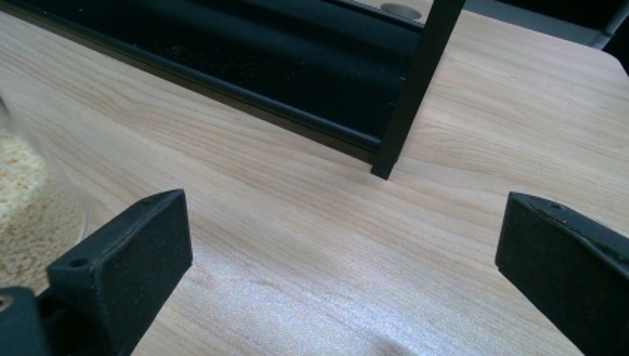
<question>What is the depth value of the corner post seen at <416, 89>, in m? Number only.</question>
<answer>0.17</answer>
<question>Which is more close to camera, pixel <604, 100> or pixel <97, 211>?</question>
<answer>pixel <97, 211></answer>
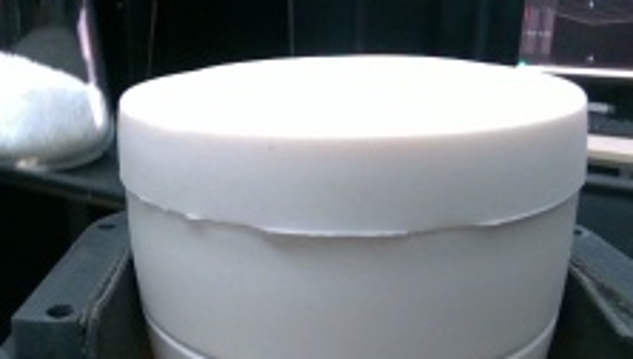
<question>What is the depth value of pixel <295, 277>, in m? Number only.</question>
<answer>0.06</answer>
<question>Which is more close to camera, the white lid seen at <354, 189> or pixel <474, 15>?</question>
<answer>white lid seen at <354, 189></answer>
